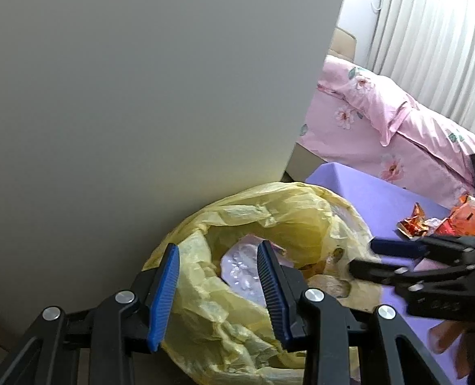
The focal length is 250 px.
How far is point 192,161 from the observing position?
0.808 ft

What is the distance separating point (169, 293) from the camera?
0.300 ft

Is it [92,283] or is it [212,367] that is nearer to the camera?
[212,367]

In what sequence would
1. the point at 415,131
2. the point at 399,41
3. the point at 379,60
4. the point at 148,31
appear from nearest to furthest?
the point at 148,31, the point at 415,131, the point at 399,41, the point at 379,60

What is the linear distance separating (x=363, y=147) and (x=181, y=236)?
0.895m

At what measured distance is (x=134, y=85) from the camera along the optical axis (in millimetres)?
171

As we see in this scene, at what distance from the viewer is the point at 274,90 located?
0.237m

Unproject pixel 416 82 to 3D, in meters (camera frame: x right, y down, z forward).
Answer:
(1.944, -1.153, 1.975)

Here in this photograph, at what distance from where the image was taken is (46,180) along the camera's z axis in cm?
17.9

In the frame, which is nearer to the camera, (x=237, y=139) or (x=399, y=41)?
(x=237, y=139)

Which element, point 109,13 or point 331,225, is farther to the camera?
point 331,225

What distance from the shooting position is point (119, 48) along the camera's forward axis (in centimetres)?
14.5

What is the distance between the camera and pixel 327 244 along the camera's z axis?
0.279m

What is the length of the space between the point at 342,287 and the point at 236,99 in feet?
0.729

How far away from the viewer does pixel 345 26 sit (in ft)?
6.913

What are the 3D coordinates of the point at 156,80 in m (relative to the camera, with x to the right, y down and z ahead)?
(-0.063, -0.090, 0.177)

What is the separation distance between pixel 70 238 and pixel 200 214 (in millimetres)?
152

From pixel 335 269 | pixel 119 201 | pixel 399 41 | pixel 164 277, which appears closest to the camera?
pixel 164 277

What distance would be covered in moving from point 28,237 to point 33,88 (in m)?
0.169

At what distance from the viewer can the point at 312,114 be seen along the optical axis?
1.133 meters

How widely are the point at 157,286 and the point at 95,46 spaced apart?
0.166m

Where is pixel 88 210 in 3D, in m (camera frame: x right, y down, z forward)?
(-0.151, 0.019, 0.222)

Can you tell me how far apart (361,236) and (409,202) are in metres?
0.306
